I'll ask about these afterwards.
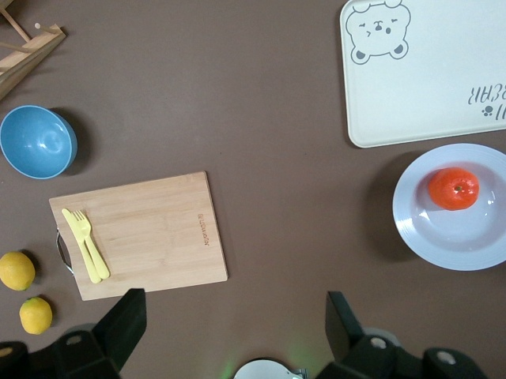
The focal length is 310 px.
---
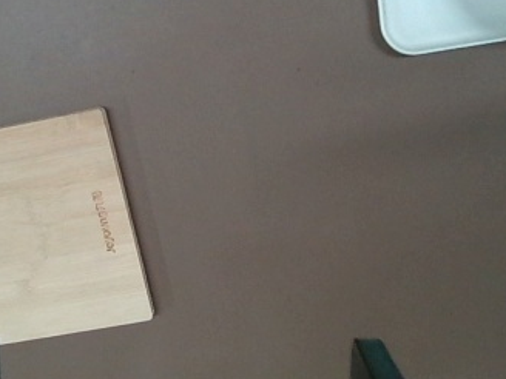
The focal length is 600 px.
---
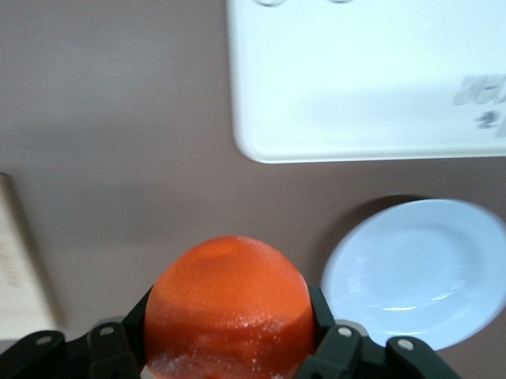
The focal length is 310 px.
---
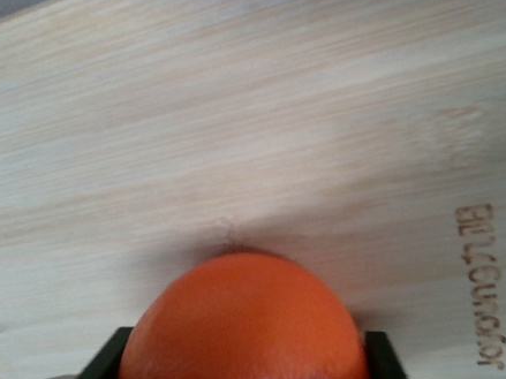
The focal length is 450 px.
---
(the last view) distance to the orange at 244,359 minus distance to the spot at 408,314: -41 mm
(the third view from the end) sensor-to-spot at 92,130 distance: 600 mm
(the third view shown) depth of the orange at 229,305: 111 mm
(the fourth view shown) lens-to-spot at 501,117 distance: 114 mm
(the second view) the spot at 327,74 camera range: 607 mm
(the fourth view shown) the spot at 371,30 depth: 111 mm
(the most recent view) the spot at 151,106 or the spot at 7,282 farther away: The spot at 7,282
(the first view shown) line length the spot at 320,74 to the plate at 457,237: 437 mm
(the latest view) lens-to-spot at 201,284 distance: 130 mm
